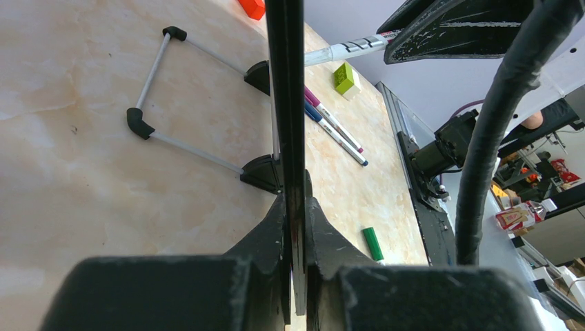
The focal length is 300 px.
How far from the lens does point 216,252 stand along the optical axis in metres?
0.21

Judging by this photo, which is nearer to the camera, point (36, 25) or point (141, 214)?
point (141, 214)

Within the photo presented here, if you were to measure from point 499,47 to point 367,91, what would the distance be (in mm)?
508

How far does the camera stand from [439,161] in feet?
1.85

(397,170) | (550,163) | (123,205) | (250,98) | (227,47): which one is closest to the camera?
(123,205)

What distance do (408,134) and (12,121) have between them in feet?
2.32

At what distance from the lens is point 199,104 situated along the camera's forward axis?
0.934 ft

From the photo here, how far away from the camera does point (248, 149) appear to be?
0.30 metres

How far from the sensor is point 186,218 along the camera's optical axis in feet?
0.70

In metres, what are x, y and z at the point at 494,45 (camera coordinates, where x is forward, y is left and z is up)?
(0.202, -0.135, 0.082)

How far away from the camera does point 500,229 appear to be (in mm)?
836

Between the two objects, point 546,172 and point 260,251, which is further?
point 546,172

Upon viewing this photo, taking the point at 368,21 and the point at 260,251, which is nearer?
the point at 260,251

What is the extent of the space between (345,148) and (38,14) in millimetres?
361

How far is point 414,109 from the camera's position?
0.89 metres

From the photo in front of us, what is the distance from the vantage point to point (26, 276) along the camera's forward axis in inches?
5.53

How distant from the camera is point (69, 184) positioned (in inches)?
6.82

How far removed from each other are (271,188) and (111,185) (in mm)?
134

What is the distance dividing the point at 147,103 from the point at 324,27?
590 mm

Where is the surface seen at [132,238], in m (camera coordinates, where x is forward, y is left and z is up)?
(0.181, 0.101, -0.045)

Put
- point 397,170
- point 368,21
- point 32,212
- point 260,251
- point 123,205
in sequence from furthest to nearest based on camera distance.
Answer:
point 368,21 → point 397,170 → point 123,205 → point 32,212 → point 260,251

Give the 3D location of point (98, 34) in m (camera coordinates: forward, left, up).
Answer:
(0.248, 0.167, 0.110)

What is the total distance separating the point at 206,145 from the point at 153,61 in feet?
0.32
